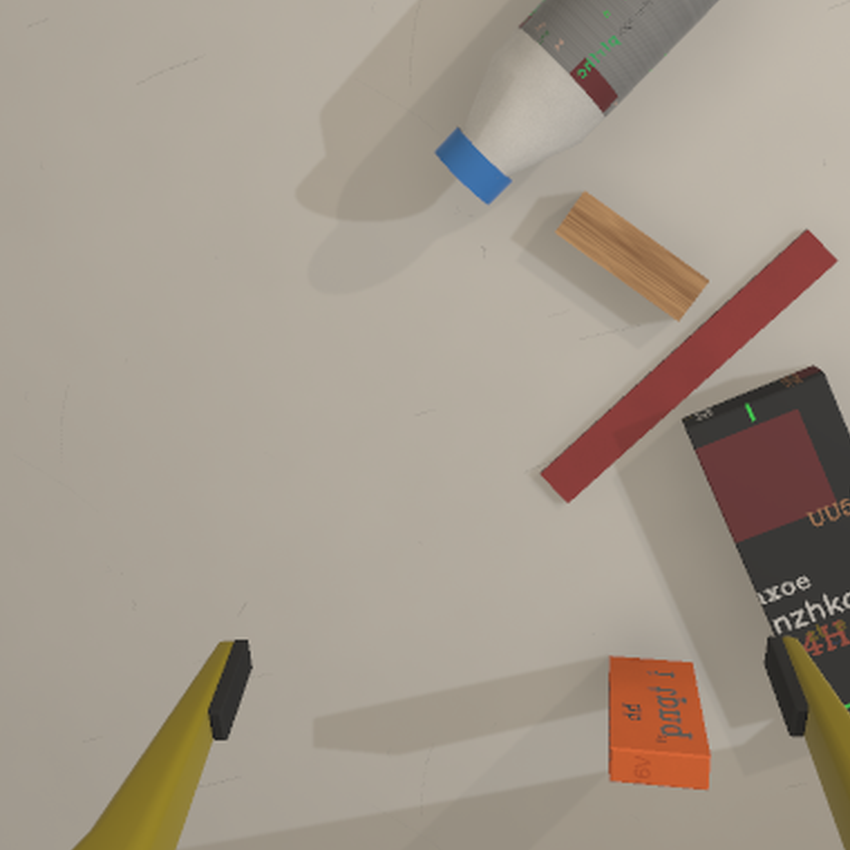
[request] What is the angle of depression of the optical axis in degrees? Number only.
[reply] 73
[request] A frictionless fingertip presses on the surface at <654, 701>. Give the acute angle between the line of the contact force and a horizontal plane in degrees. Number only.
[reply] 0
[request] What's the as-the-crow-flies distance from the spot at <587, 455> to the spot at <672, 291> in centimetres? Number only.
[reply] 8
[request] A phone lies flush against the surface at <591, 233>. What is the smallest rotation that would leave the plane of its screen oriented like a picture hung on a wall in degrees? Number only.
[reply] 90
